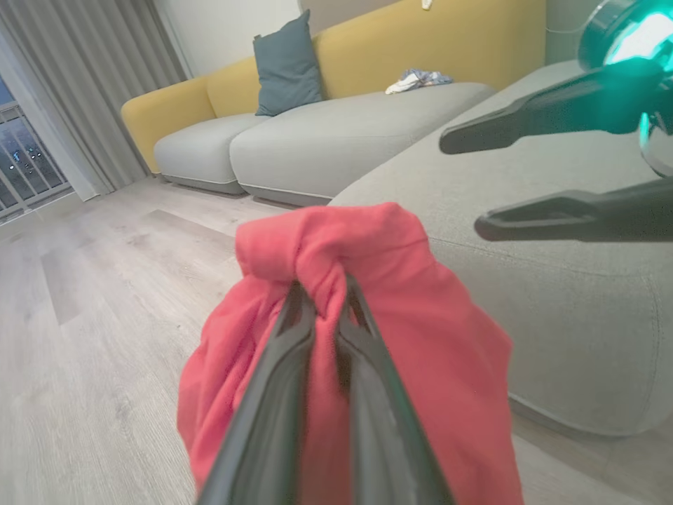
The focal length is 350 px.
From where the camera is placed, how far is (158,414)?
790 mm

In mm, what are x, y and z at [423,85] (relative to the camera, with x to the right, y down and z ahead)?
(330, -638, 1281)

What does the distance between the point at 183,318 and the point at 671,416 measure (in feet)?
3.799

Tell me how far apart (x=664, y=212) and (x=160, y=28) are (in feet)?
13.380

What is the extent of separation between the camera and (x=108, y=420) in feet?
2.670

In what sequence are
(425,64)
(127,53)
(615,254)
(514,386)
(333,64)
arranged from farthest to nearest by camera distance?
(127,53), (333,64), (425,64), (514,386), (615,254)

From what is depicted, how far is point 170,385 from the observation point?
33.75 inches

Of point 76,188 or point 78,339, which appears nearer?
point 78,339

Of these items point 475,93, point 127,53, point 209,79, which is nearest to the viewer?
point 475,93

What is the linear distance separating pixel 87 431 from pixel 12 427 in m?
0.277

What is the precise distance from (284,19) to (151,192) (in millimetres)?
1616

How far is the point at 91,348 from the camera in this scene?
108.8 cm

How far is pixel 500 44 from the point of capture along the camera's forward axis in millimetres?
1160

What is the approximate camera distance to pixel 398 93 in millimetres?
1290

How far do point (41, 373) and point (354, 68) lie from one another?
1.718 m

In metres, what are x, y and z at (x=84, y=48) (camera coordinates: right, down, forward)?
(-2.148, -1.741, 2.759)

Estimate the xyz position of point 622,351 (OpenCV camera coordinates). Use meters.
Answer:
(0.302, 0.105, 0.356)

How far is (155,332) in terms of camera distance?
1070 millimetres

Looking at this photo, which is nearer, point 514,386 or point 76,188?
point 514,386

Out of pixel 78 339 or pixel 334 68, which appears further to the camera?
pixel 334 68

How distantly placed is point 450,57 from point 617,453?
4.329 ft

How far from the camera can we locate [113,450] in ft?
2.416

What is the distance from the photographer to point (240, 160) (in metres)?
1.677
